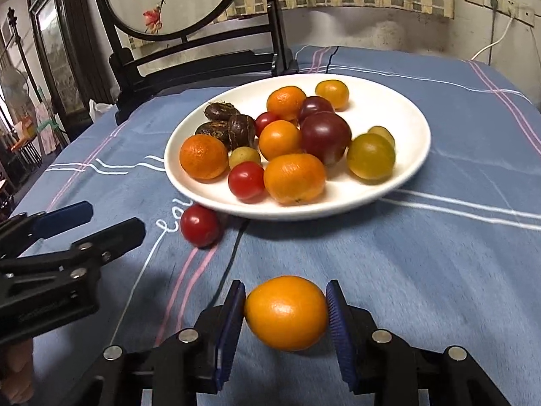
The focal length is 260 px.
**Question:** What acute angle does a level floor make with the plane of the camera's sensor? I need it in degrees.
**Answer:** about 45°

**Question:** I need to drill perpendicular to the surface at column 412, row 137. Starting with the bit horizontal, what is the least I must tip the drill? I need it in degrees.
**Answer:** about 42°

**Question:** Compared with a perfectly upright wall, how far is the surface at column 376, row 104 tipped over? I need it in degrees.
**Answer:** about 52°

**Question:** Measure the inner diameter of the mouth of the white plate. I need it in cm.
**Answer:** about 24.7 centimeters

